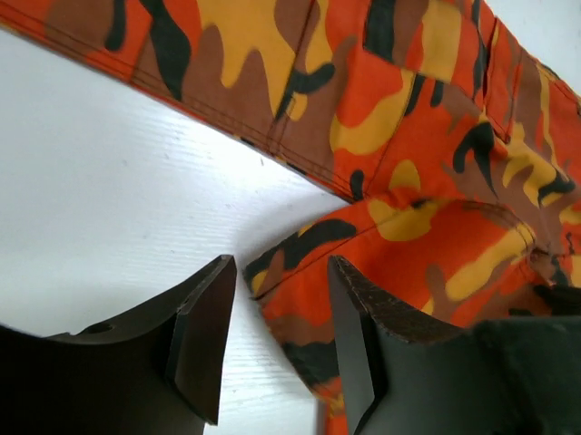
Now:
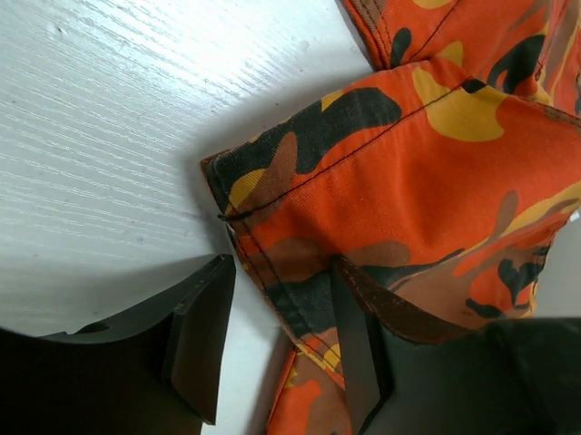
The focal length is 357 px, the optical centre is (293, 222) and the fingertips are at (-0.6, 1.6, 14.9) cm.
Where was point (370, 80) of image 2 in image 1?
[334, 213]
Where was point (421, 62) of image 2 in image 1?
[378, 195]
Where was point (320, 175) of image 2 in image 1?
[299, 271]
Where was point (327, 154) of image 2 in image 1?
[303, 259]
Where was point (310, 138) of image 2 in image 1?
[292, 251]
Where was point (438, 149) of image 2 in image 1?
[384, 250]
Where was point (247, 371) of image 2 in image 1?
[291, 427]
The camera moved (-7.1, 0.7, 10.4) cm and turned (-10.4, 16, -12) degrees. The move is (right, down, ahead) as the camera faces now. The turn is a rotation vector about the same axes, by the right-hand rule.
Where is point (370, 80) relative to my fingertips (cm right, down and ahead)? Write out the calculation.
Same point in image 1: (334, 213)
Lens distortion: small
Without the rotation = (334, 213) rotated by (10.4, -16, 12) degrees = (242, 145)
Shift in x = 242 - 370 = -128 px
Pixels from centre = 242 - 293 = -51 px
Depth = (focal length · move right - pixels from centre · move ahead) / shift = (357 · (-7.1) - (-51) · 10.4) / (-128) = (-2534.7 - (-530.4)) / (-128) = -2004.3 / (-128) = 15.7 cm
Right of the camera = (x - centre x) · depth / focal length = (370 - 293) · 15.7 / 357 = 3.4 cm
Down from the camera = (y - centre y) · depth / focal length = (80 - 222) · 15.7 / 357 = -6.2 cm
Offset = (right, down, depth) - fingertips = (3.4, -6.2, 15.7) - (-0.6, 1.6, 14.9) = (4.0, -7.8, 0.8) cm
Between the fingers? no
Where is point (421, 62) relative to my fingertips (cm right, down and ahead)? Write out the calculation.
Same point in image 1: (378, 195)
Lens distortion: small
Without the rotation = (378, 195) rotated by (10.4, -16, 12) degrees = (289, 138)
Shift in x = 289 - 421 = -132 px
Pixels from centre = 289 - 293 = -4 px
Depth = (focal length · move right - pixels from centre · move ahead) / shift = (357 · (-7.1) - (-4) · 10.4) / (-132) = (-2534.7 - (-41.6)) / (-132) = -2493.1 / (-132) = 18.9 cm
Right of the camera ≈ 6.9 cm
Down from the camera ≈ -8.6 cm
Offset = (right, down, depth) - fingertips = (6.9, -8.6, 18.9) - (-0.6, 1.6, 14.9) = (7.5, -10.2, 4.0) cm
Between the fingers? no
